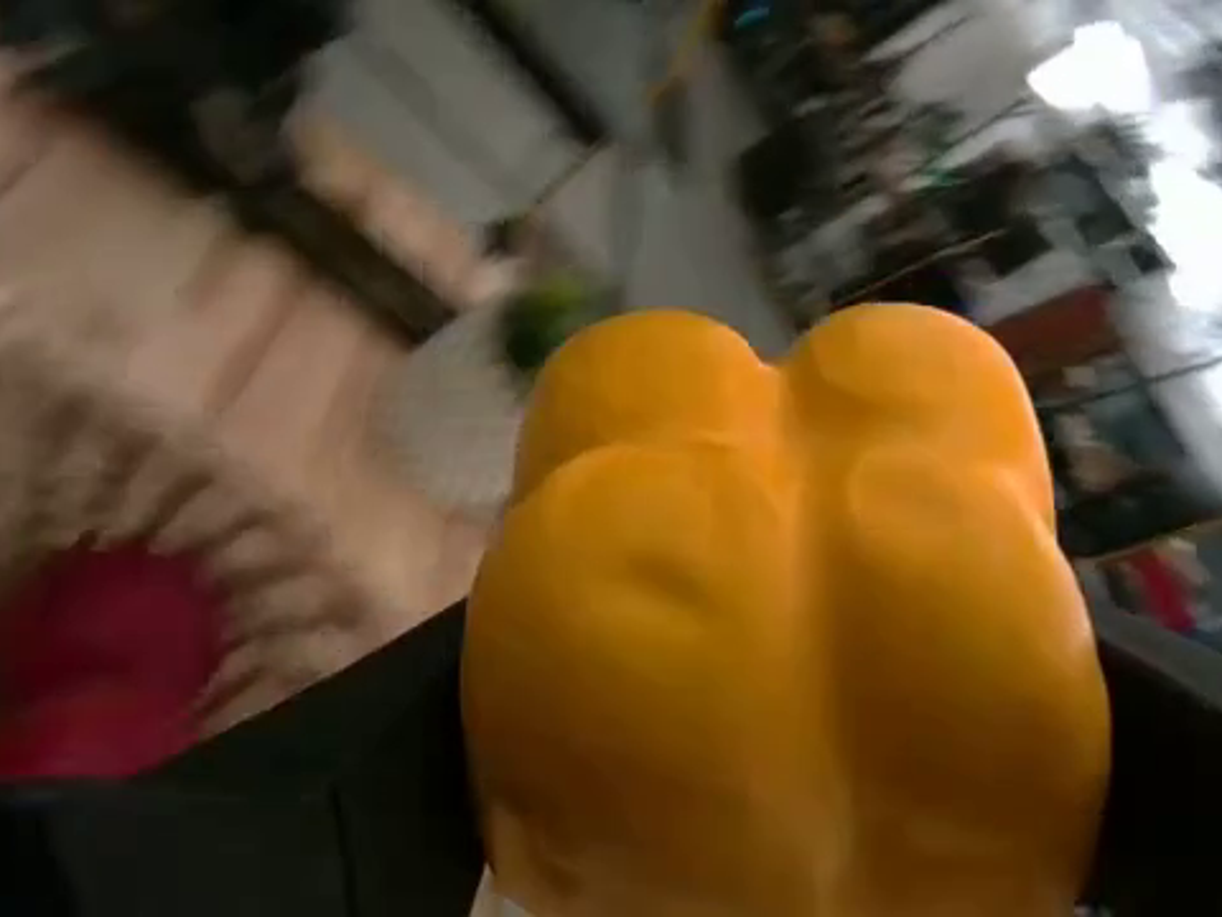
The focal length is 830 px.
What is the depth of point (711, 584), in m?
0.07
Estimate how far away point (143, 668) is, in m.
0.32
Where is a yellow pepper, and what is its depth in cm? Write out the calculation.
Position in the image: (790, 711)
Edge pixels: (472, 611), (1083, 611)
Span in the image = 1083 - 472 = 611 px
Real span ≈ 5.5 cm
Distance from the camera = focal length * real span / span in the image = 830 * 5.5 / 611 = 7.5 cm
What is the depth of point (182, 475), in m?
0.32
